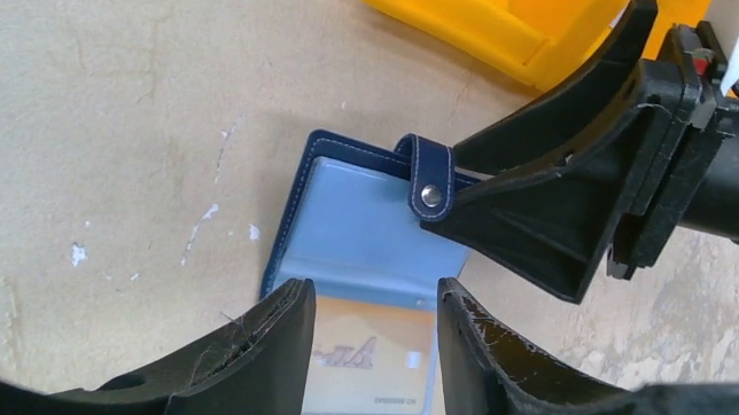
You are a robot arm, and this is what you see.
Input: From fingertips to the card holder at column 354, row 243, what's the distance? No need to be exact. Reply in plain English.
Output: Straight-line range from the fingertips to the card holder: 9 cm.
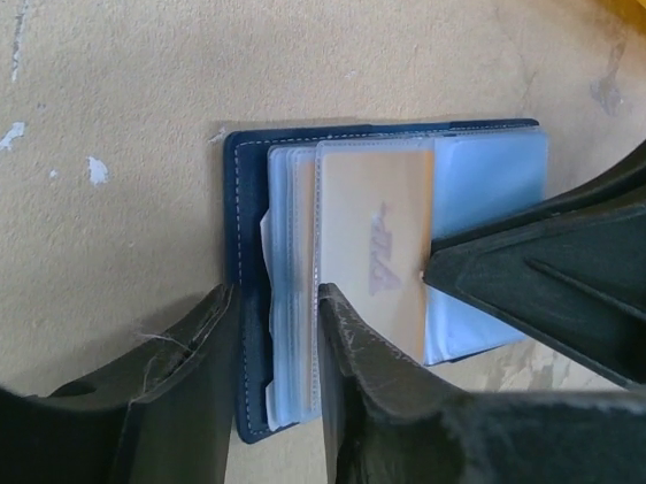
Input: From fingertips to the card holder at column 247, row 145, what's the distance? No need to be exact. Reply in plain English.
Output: Straight-line range from the fingertips to the card holder at column 247, row 145: 5 cm.
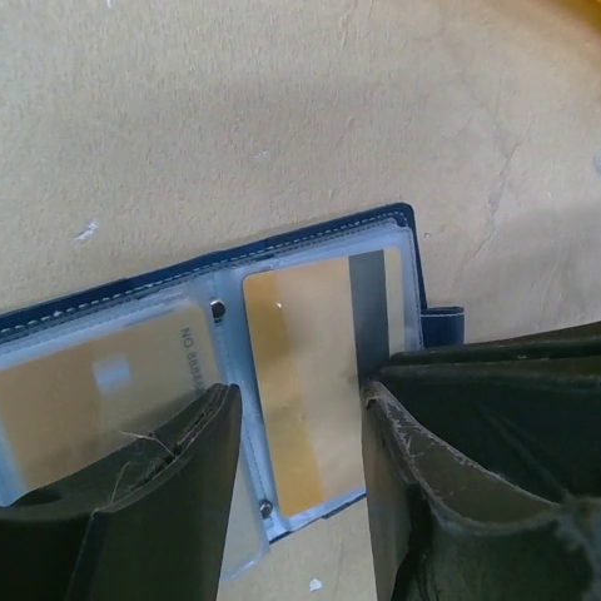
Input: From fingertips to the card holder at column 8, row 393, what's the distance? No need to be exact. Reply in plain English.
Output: Straight-line range from the fingertips to the card holder at column 8, row 393: 8 cm.
